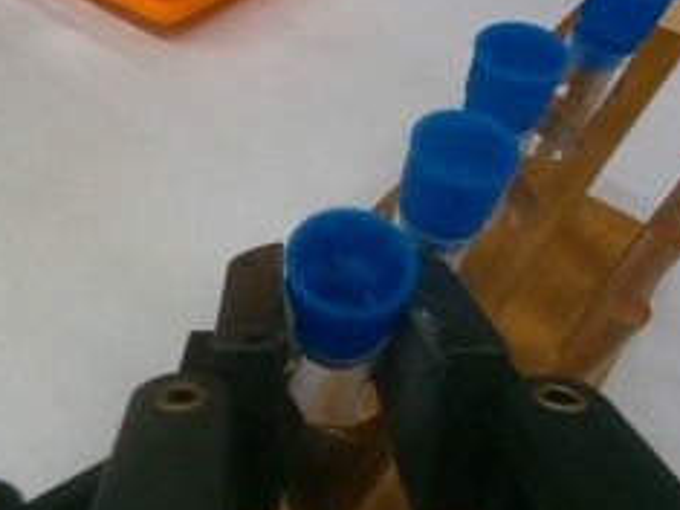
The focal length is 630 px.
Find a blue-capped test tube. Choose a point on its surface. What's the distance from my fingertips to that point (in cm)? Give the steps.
Where the fingertips would meet: at (320, 302), depth ≈ 11.2 cm
Blue-capped test tube: at (351, 259), depth ≈ 8.9 cm
Ahead = object depth − fingertip depth = 8.9 − 11.2 = -2.3 cm
Right of the fingertips ≈ 0.3 cm
Down from the fingertips ≈ -0.7 cm
Distance = √(ahead² + right² + down²) = √((-2.3)² + 0.3² + (-0.7)²) = 2.4 cm
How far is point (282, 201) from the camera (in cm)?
25.9
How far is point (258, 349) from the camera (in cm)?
7.6
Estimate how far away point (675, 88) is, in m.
0.318
